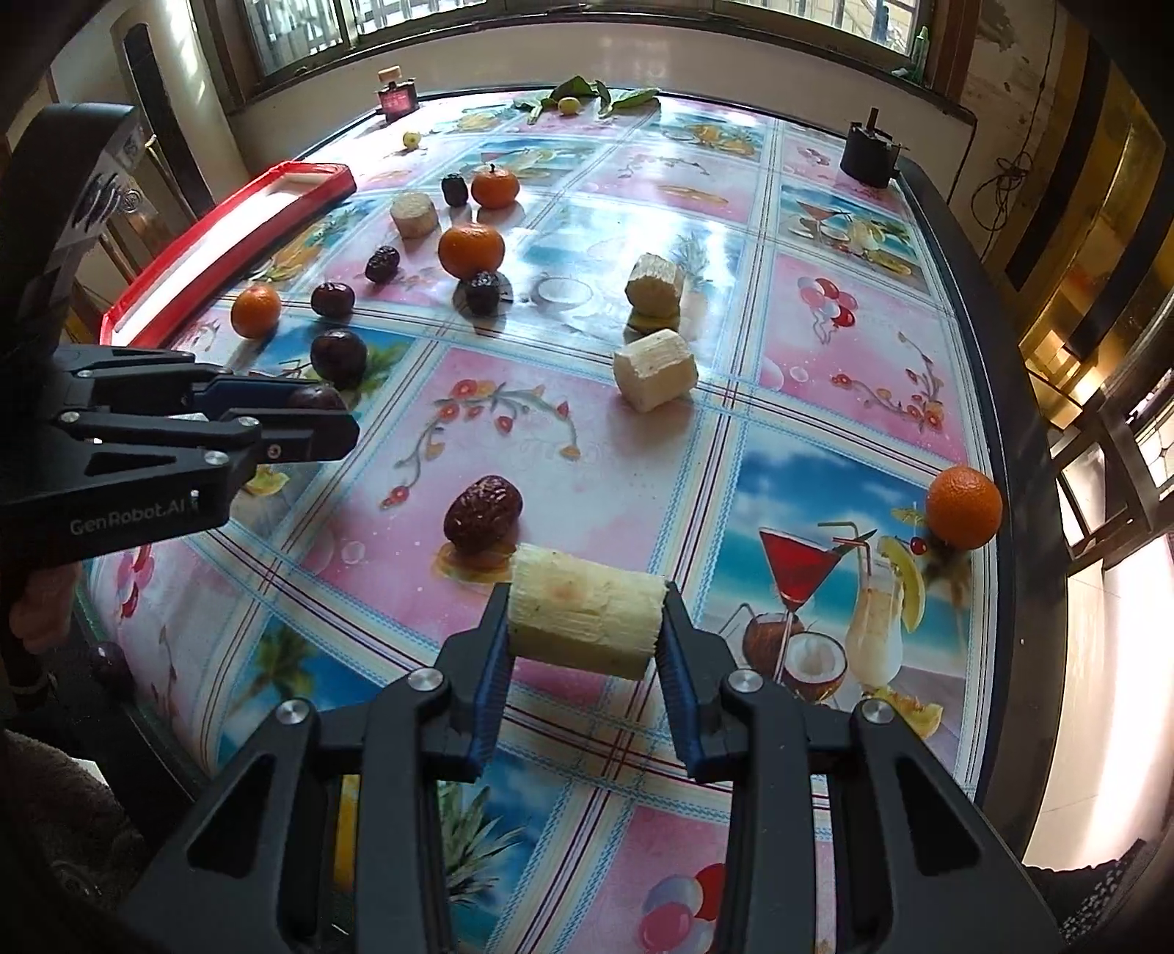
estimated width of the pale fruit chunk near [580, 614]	33 millimetres.
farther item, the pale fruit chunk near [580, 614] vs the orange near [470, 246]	The orange.
